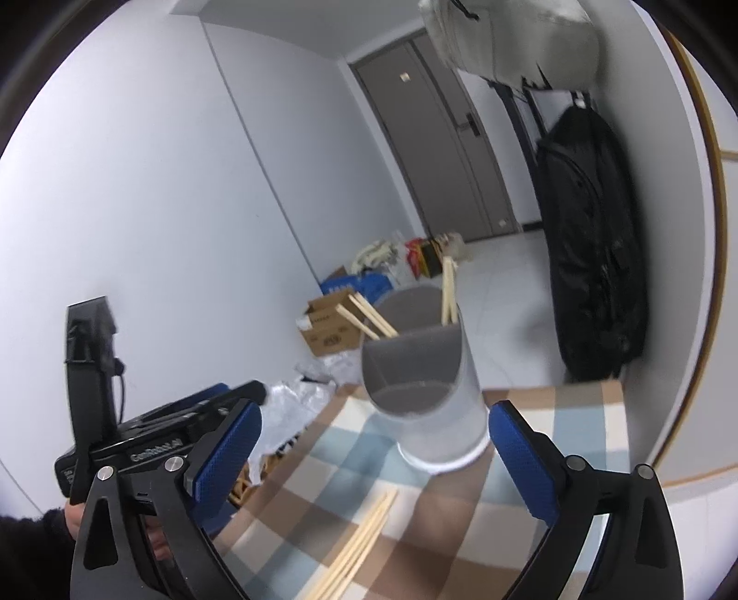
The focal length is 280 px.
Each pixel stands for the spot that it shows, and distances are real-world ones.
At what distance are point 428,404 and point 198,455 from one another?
20.5cm

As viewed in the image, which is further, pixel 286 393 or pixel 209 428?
pixel 286 393

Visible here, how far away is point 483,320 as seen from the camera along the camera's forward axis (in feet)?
4.058

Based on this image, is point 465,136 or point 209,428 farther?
point 465,136

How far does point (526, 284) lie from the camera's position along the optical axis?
133.6cm

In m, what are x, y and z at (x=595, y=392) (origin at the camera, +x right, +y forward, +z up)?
(0.253, 0.252, -0.083)

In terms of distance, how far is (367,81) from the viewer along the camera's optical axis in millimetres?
1822

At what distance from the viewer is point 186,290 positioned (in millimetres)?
869

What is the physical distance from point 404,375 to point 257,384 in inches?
6.26

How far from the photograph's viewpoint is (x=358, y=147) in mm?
1888

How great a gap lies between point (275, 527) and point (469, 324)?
3.809 feet

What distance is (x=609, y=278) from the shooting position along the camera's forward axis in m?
0.282

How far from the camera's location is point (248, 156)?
110.9 centimetres

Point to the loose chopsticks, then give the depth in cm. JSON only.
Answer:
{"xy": [359, 549], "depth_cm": 21.4}

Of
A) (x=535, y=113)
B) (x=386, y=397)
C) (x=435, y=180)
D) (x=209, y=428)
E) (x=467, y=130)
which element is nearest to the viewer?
(x=209, y=428)

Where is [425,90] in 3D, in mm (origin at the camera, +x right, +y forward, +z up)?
(385, 1706, 1856)

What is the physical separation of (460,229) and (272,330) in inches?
73.30

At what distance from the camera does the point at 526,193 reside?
1.865m

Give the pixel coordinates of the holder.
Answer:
[425,382]
